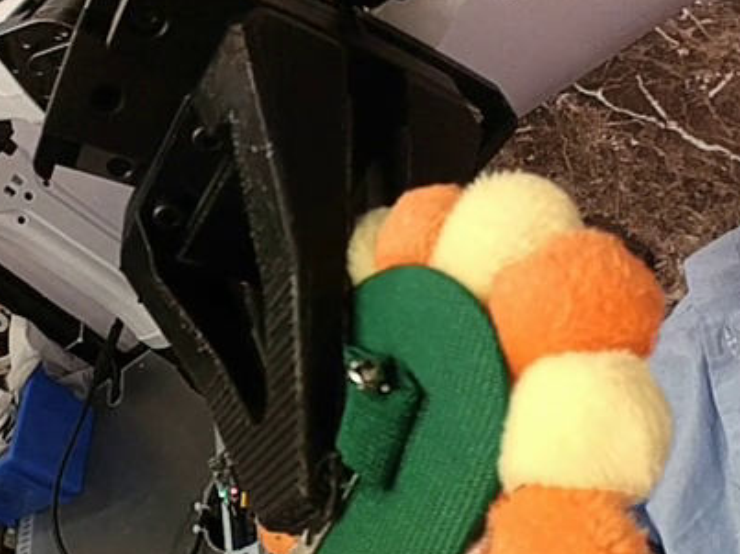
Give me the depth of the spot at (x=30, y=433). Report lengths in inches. Around 25.6 inches.
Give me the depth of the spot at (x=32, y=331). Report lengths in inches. Around 26.9 inches.
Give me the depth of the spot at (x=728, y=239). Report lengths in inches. Around 10.7 inches.
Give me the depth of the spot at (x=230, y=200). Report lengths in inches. Around 4.5 inches.
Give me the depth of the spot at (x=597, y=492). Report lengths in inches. Around 2.1 inches.
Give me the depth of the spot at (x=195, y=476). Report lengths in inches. Around 23.2 inches.
